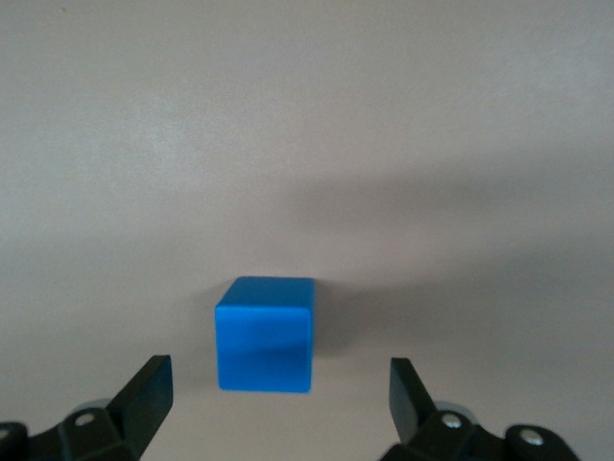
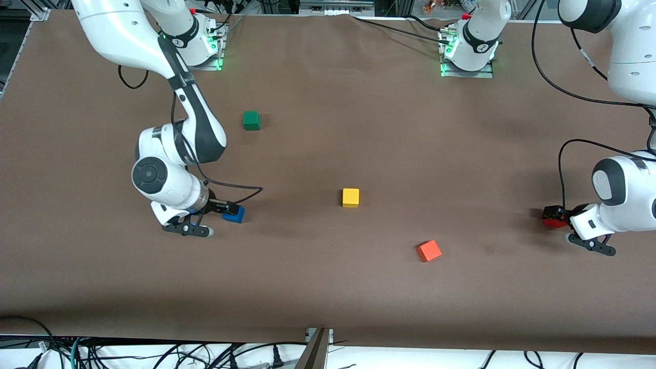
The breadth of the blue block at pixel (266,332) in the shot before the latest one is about 50 millimeters.
